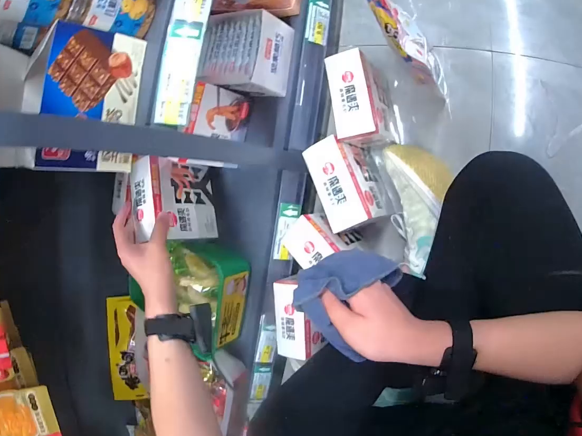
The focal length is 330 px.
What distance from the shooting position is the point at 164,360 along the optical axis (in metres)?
0.366

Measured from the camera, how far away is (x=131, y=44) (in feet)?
1.022

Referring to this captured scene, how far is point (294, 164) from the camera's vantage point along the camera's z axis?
0.555 m

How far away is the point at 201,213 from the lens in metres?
0.546

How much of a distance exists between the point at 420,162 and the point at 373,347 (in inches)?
11.32

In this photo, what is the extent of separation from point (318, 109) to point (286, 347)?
1.389ft

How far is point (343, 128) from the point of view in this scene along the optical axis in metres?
0.463

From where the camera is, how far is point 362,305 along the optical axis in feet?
1.018

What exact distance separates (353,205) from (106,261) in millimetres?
583

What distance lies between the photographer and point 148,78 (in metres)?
0.323

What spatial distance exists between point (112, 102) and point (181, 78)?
0.084 m

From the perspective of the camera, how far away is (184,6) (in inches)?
11.90

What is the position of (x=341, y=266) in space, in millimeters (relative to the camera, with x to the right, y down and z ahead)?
(56, 52, 347)

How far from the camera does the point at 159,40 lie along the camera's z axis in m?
0.310

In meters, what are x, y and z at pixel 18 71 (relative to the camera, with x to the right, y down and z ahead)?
(-0.373, -0.205, 0.296)

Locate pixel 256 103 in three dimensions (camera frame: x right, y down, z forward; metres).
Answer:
(-0.061, -0.214, 0.575)

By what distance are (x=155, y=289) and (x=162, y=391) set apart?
14.1 cm
